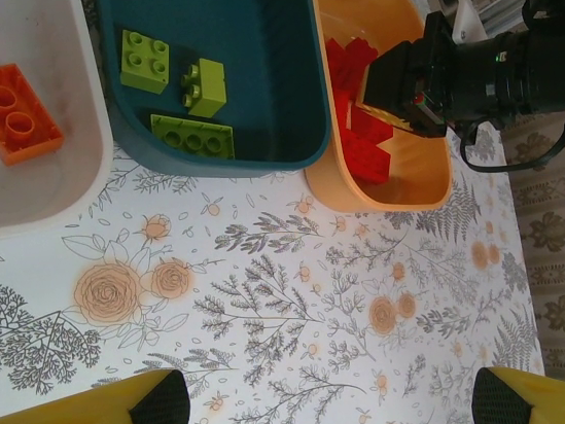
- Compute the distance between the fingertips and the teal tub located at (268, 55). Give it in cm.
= 34.9
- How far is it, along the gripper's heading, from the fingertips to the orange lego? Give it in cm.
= 17.2
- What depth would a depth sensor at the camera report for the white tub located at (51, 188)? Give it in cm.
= 24.8
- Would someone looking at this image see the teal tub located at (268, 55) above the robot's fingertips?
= yes
